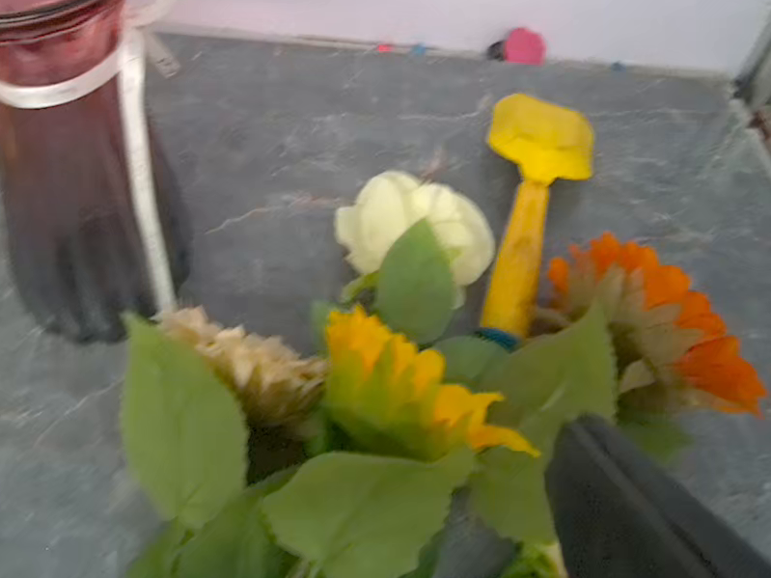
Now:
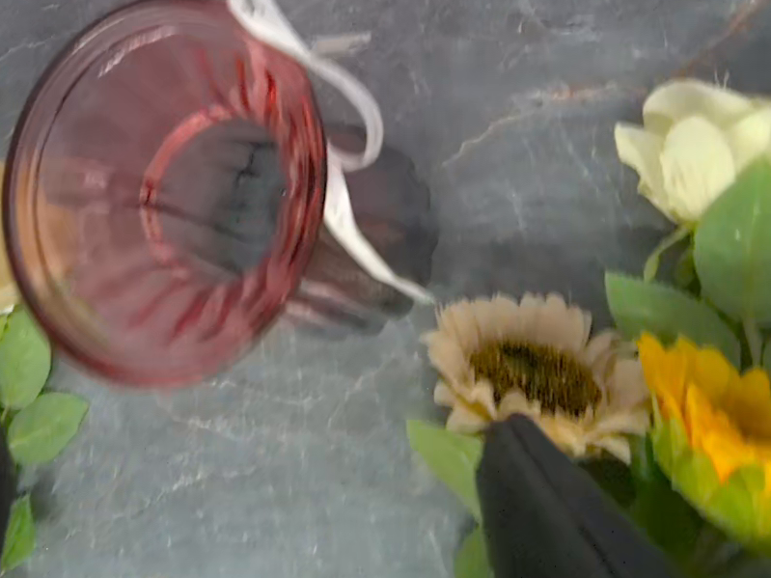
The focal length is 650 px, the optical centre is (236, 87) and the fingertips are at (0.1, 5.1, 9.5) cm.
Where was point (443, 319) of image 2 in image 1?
[179, 314]
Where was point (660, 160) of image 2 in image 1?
[361, 220]
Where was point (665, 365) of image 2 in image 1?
[339, 320]
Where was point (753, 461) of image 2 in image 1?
[388, 348]
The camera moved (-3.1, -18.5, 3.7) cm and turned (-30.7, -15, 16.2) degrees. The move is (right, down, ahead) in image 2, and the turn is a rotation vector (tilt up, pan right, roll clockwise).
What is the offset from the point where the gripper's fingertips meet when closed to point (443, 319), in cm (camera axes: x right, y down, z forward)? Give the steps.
Match in image 1: (179, 314)
Lens distortion: small
Without the rotation = (179, 314) rotated by (30.7, 15, -16.2) degrees = (366, -59)
Disparity in y = -59 - 319 = -378 px
Pixels from centre = -59 - 87 = -146 px
Depth = (focal length * move down - pixels from centre * move ahead) / disparity = (650 * (-18.5) - (-146) * 3.7) / (-378) = (-12025 - (-540.2)) / (-378) = -11484.8 / (-378) = 30.4 cm
Right of the camera: about 9.7 cm
Down from the camera: about 10.2 cm
Offset = (right, down, depth) - fingertips = (9.7, 10.2, 30.4) - (0.1, 5.1, 9.5) = (9.6, 5.1, 20.9) cm
Between the fingers? no
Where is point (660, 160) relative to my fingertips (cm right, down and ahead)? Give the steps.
Match in image 1: (361, 220)
Lens distortion: small
Without the rotation = (361, 220) rotated by (30.7, 15, -16.2) degrees = (550, -216)
Disparity in y = -216 - 160 = -376 px
Pixels from centre = -216 - 87 = -303 px
Depth = (focal length * move down - pixels from centre * move ahead) / disparity = (650 * (-18.5) - (-303) * 3.7) / (-376) = (-12025 - (-1121.1)) / (-376) = -10903.9 / (-376) = 29.0 cm
Right of the camera: about 18.9 cm
Down from the camera: about 3.1 cm
Offset = (right, down, depth) - fingertips = (18.9, 3.1, 29.0) - (0.1, 5.1, 9.5) = (18.8, -2.0, 19.5) cm
Between the fingers? no
